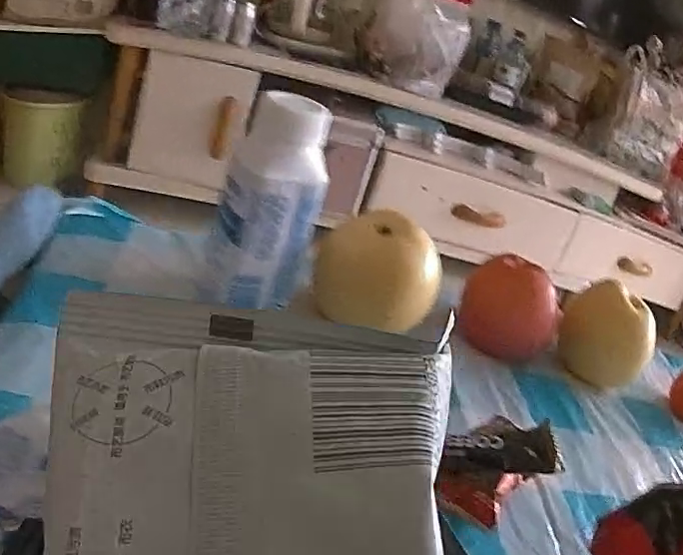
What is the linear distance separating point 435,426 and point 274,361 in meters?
0.033

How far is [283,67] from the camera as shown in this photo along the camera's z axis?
4.137 ft

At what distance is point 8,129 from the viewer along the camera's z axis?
1.297 meters

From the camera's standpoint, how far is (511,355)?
1.399 feet

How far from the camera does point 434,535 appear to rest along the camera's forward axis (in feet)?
0.312

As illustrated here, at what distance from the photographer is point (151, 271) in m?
0.387

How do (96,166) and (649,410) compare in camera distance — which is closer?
(649,410)

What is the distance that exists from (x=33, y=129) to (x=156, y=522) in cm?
141.1

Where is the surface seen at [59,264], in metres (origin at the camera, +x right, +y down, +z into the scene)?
(-0.179, -0.012, 0.363)

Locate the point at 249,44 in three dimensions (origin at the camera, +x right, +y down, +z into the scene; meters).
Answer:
(-0.183, -0.513, 1.263)

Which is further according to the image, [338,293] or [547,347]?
[547,347]

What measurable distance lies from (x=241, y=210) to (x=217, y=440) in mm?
247

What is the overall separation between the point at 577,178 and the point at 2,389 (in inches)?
61.09

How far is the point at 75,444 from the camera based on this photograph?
0.340 ft

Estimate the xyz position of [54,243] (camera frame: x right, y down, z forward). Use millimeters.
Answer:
(-193, -28, 385)

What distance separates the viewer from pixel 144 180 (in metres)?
1.334

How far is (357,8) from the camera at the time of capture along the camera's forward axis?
133.0cm

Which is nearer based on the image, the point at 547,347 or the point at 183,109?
the point at 547,347

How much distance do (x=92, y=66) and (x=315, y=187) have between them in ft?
3.751

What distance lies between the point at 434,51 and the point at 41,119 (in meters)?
0.897

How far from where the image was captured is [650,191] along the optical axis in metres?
1.552

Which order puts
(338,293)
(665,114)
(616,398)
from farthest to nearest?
(665,114)
(616,398)
(338,293)

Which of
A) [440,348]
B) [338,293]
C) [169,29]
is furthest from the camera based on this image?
[169,29]
